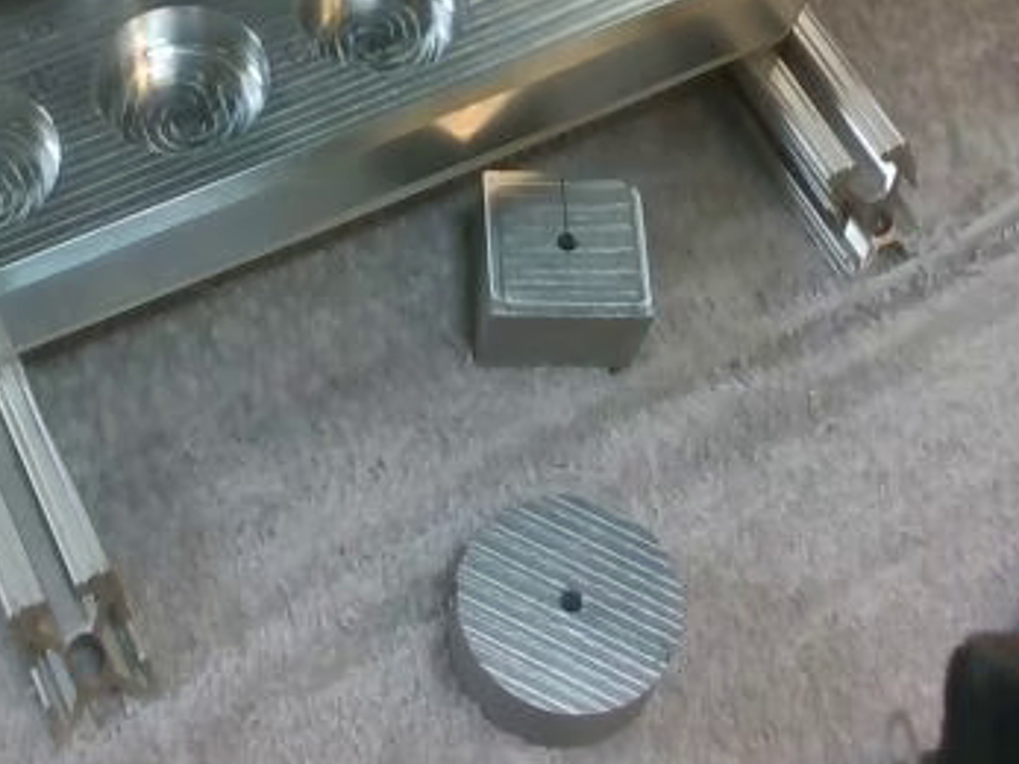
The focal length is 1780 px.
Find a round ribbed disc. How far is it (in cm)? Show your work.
Pixel: (568, 597)
Edge pixels: (508, 726), (613, 516)
Span in pixels = sqrt((613 - 508)^2 + (726 - 516)^2) = 235 px
Real span ≈ 5.1 cm
Depth = focal length * real span / span in pixels = 1780 * 5.1 / 235 = 38.6 cm
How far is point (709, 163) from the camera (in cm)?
47.2
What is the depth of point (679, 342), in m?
0.447
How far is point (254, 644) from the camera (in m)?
0.407
